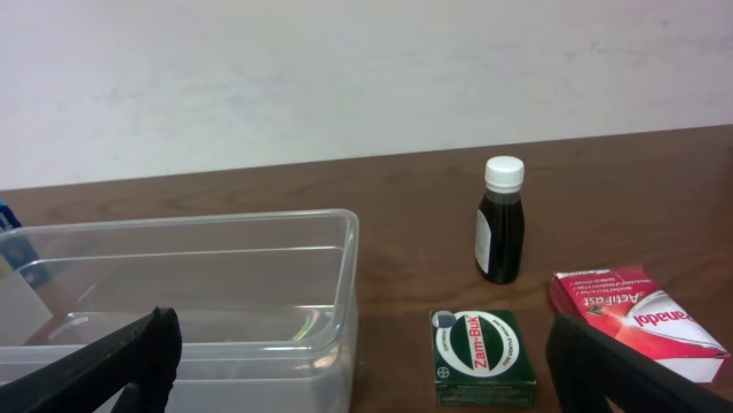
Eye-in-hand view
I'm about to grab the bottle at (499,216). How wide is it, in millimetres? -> 38 millimetres.
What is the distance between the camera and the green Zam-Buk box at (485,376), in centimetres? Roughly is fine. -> 24 centimetres.
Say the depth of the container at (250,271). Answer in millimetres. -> 332 millimetres.
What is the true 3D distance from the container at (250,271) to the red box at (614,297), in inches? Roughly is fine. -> 11 inches.
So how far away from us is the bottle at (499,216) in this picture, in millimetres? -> 306 millimetres.
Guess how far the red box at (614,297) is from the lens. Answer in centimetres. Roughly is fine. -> 27 centimetres.
